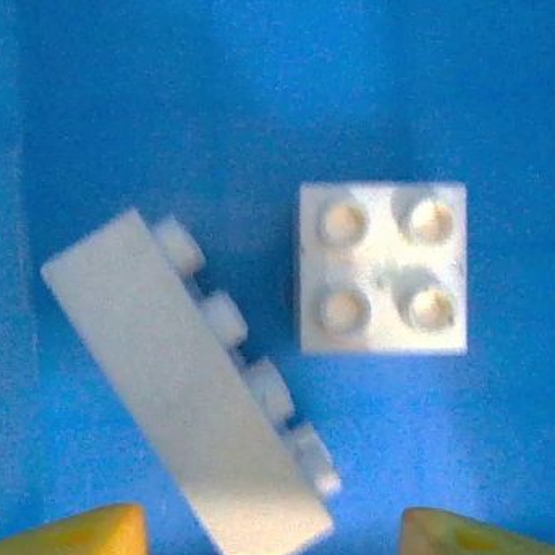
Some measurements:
Q: Suppose this photo were printed on window glass so it reads correctly from indoors. Seen from outdoors, is the long white brick at pixel (x=190, y=400) to the left or right of the square white brick at pixel (x=381, y=267)?
A: Right
Q: If this photo were rotated a quarter turn counterclockwise, would the square white brick at pixel (x=381, y=267) end up above or below the long white brick at pixel (x=190, y=400)?
A: Above
